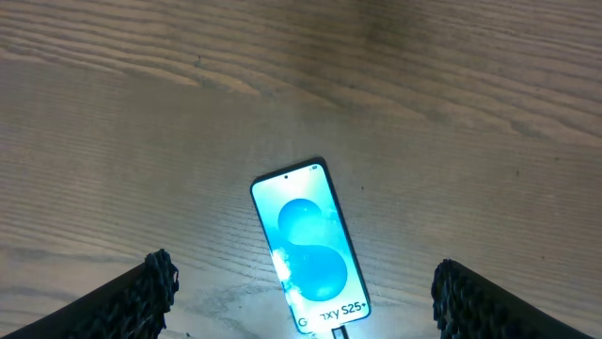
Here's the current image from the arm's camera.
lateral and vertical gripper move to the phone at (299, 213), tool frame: Left 0.003 metres, down 0.093 metres.
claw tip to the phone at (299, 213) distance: 0.195 metres.
